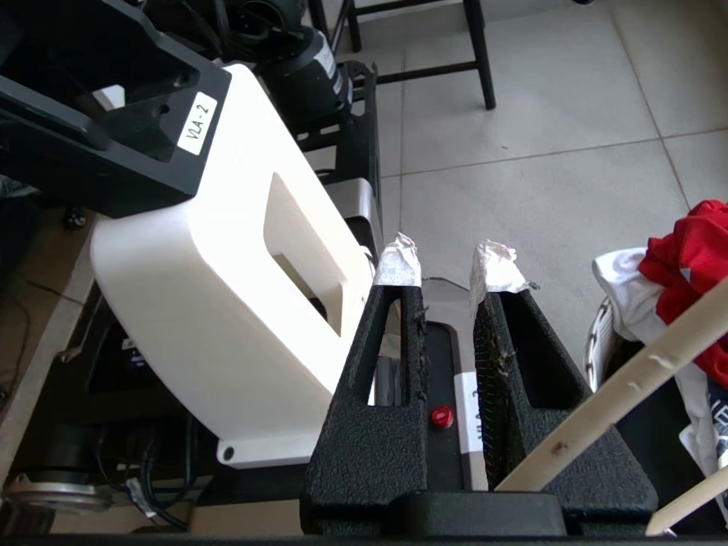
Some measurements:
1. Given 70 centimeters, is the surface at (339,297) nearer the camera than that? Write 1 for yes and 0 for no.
1
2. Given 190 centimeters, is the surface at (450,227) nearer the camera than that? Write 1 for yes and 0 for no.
1
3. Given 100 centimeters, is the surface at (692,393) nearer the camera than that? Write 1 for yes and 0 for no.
1
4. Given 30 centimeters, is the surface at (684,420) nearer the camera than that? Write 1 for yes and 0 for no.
0
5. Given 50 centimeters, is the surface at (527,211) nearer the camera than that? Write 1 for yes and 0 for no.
0
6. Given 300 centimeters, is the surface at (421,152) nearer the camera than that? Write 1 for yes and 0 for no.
1
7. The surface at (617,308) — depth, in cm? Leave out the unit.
54.7
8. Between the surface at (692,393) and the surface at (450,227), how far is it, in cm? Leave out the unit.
71.0
